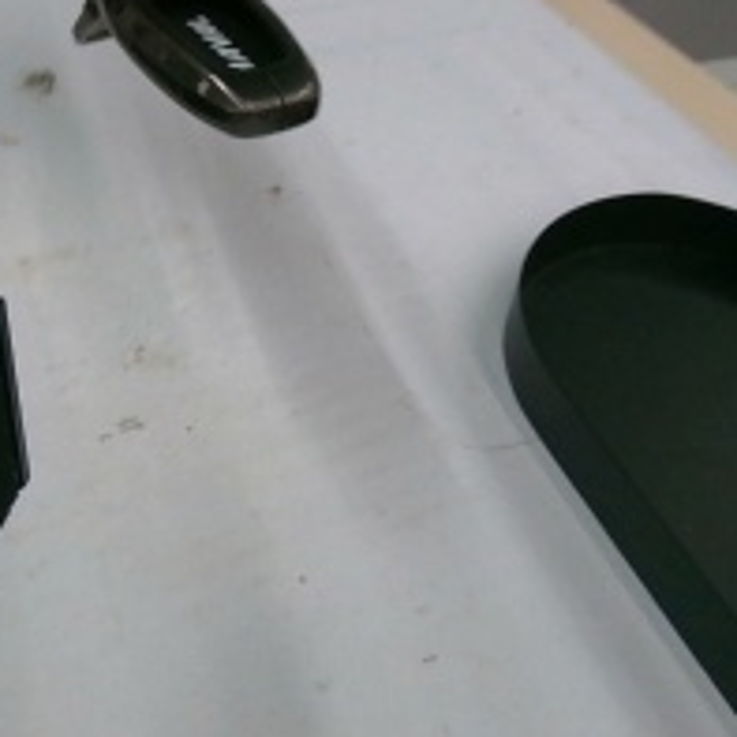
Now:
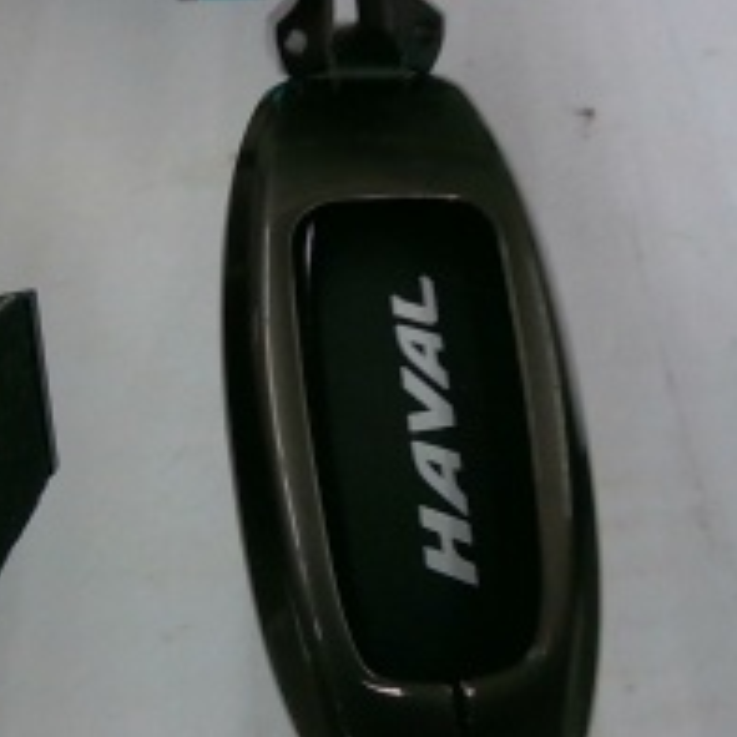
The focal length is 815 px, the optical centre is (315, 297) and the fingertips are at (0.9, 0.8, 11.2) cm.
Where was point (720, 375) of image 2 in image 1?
[400, 319]
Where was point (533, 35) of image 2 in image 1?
[228, 154]
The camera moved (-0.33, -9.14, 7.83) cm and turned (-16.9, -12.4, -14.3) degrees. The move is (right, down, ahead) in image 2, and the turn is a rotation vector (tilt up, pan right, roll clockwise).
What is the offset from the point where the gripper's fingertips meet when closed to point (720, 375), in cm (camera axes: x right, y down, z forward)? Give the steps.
Same point in image 1: (400, 319)
Lens distortion: small
With the camera's turn undone = (400, 319) rotated by (16.9, 12.4, 14.3) degrees = (614, 116)
Disparity in y = 116 − 375 = -259 px
Pixels from centre = 116 − 297 = -181 px
Depth = (focal length × move down − pixels from centre × move ahead) ÷ disparity = (815 × (-9.14) − (-181) × 7.83) ÷ (-259) = (-7449.1 − (-1417.23)) ÷ (-259) = -6031.87 ÷ (-259) = 23.3 cm
Right of the camera = (x − centre x) × depth ÷ focal length = (720 − 315) × 23.3 ÷ 815 = 11.6 cm
Down from the camera = (y − centre y) × depth ÷ focal length = (375 − 297) × 23.3 ÷ 815 = 2.2 cm
Offset = (right, down, depth) − fingertips = (11.6, 2.2, 23.3) − (0.9, 0.8, 11.2) = (10.7, 1.4, 12.1) cm
Between the fingers? no
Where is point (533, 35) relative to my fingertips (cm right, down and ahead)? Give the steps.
Same point in image 1: (228, 154)
Lens distortion: small
With the camera's turn undone = (228, 154) rotated by (16.9, 12.4, 14.3) degrees = (480, -112)
Disparity in y = -112 − 35 = -147 px
Pixels from centre = -112 − 297 = -409 px
Depth = (focal length × move down − pixels from centre × move ahead) ÷ disparity = (815 × (-9.14) − (-409) × 7.83) ÷ (-147) = (-7449.1 − (-3202.47)) ÷ (-147) = -4246.63 ÷ (-147) = 28.9 cm
Right of the camera = (x − centre x) × depth ÷ focal length = (533 − 315) × 28.9 ÷ 815 = 7.7 cm
Down from the camera = (y − centre y) × depth ÷ focal length = (35 − 297) × 28.9 ÷ 815 = -9.3 cm
Offset = (right, down, depth) − fingertips = (7.7, -9.3, 28.9) − (0.9, 0.8, 11.2) = (6.8, -10.1, 17.7) cm
Between the fingers? no
